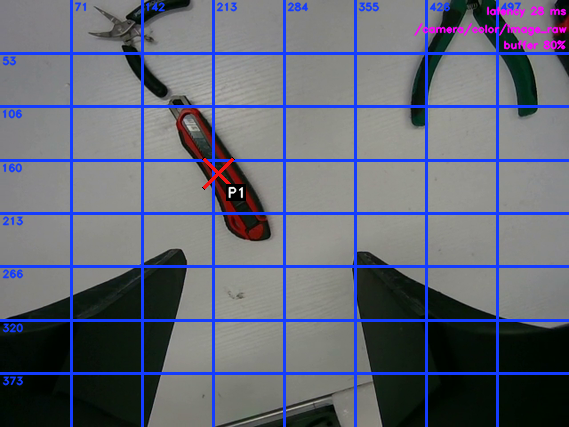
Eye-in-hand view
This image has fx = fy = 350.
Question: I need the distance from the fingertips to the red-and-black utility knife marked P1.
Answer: 7.8 inches in a straight line.

